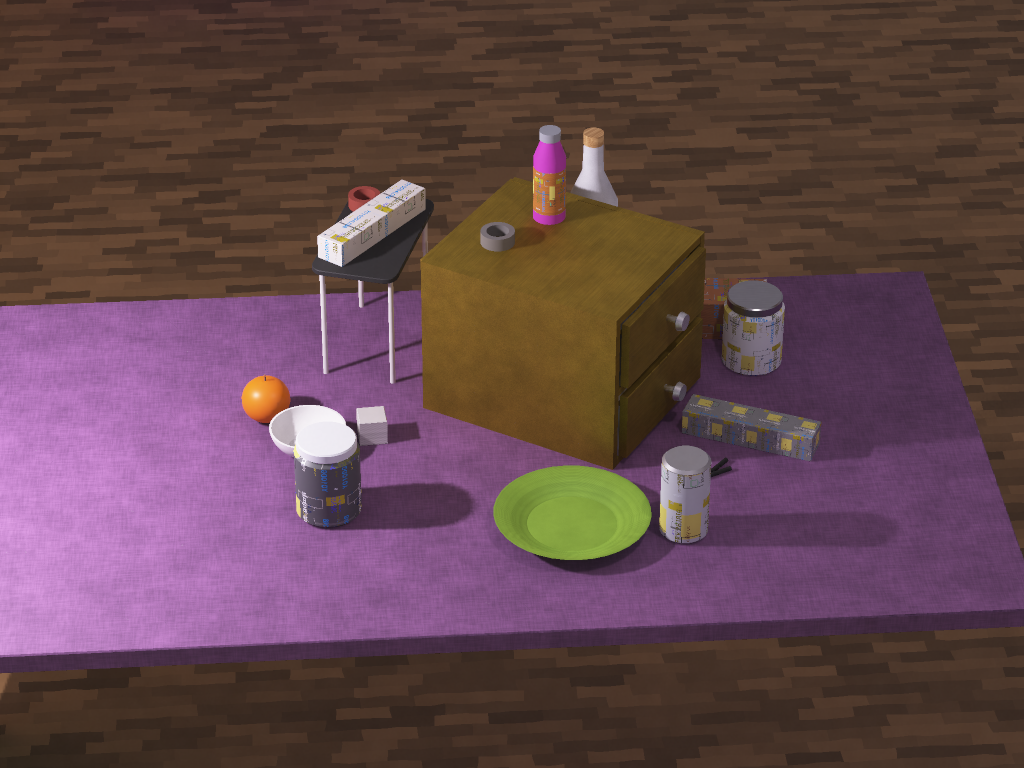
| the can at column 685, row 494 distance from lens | 4.03 m |
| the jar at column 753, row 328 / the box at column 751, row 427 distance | 0.18 m |
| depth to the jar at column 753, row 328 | 4.36 m |
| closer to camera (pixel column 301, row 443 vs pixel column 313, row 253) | pixel column 301, row 443 |
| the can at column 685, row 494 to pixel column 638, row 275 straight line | 0.34 m |
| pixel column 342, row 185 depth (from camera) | 6.51 m |
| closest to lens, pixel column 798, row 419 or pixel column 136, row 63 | pixel column 798, row 419 |
